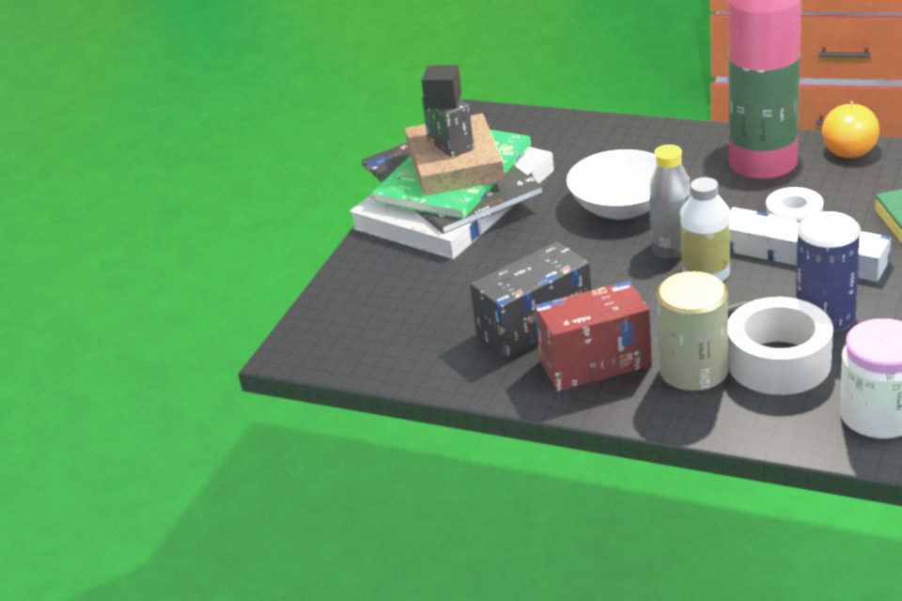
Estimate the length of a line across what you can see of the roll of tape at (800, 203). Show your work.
Physical size ≈ 6.5 cm
Opposite edges: (768, 198), (821, 207)
Apparent size = √((821 − 768)² + (207 − 198)²) = 54 px
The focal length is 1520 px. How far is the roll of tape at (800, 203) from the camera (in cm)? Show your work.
Depth = focal length × physical size ÷ apparent size = 1520 × 6.5 ÷ 54 = 183.0 cm
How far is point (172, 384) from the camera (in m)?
3.065
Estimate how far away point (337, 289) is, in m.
1.859
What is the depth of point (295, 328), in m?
1.802
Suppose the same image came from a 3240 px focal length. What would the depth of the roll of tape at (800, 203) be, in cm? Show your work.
Depth = focal length × physical size ÷ apparent size = 3240 × 6.5 ÷ 54 = 390.0 cm
